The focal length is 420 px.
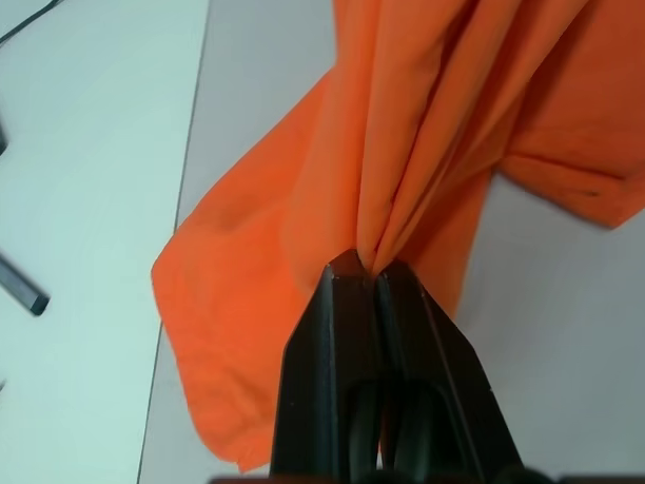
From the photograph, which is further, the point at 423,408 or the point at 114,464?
the point at 114,464

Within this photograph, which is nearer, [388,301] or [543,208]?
[388,301]

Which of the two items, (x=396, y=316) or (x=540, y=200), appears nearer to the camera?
(x=396, y=316)

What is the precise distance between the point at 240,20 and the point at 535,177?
0.899 feet

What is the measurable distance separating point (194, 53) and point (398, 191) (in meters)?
0.338

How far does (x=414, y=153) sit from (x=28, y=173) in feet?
1.505

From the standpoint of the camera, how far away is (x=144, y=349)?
282mm

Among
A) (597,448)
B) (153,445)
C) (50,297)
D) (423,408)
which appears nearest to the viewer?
(423,408)

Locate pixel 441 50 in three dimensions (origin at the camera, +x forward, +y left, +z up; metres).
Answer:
(0.073, -0.021, 0.034)

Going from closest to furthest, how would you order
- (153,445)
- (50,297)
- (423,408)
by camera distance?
(423,408), (153,445), (50,297)

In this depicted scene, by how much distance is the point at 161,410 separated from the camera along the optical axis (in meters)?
0.260

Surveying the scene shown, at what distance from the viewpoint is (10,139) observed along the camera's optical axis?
0.446 metres

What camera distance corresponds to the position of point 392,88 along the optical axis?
2.93 inches

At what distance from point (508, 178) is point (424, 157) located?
0.488 ft

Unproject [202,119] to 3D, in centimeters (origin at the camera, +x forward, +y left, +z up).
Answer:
(32.5, 9.4, 9.6)

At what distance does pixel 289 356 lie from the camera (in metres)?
0.068

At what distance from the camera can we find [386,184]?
7.9 cm

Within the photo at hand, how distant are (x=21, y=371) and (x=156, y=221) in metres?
0.172

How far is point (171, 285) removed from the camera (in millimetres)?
234

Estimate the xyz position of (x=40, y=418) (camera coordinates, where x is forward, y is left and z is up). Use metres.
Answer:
(0.310, 0.214, -0.134)

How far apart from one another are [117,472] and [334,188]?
10.52 inches

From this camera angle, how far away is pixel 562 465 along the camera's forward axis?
0.167 m

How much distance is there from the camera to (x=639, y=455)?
0.518 ft
